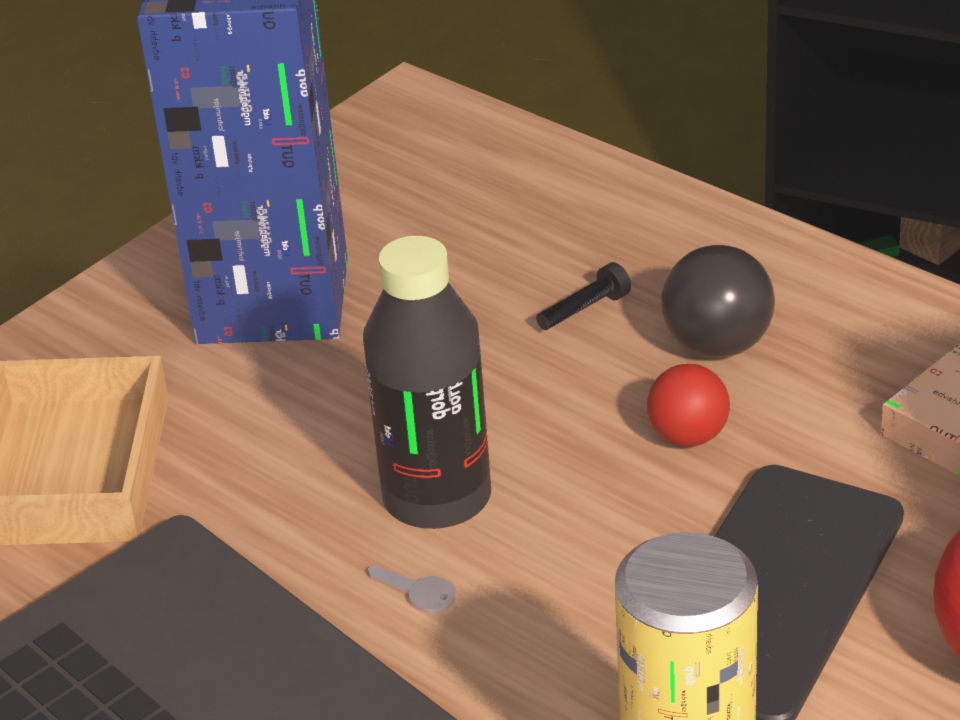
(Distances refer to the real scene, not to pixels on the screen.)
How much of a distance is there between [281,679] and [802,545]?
243mm

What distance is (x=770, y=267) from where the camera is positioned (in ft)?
4.030

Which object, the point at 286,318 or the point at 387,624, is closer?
the point at 387,624

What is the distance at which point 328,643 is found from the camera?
3.330 ft

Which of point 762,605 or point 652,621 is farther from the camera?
point 762,605

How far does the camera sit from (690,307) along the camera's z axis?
113.9cm

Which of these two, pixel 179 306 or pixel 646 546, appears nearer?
pixel 646 546

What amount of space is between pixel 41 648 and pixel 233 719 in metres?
0.100

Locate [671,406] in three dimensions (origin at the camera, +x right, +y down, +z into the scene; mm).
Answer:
(91, 22, 1096)

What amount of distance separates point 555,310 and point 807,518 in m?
0.194

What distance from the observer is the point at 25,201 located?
274.1cm

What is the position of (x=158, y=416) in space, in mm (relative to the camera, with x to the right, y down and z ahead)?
(-159, 28, 1148)

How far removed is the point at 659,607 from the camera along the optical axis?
0.848 metres

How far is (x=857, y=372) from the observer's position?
3.792ft

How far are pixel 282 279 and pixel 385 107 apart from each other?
9.01 inches

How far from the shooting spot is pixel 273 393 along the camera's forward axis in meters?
1.172

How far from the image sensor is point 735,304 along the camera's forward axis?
1.134 meters
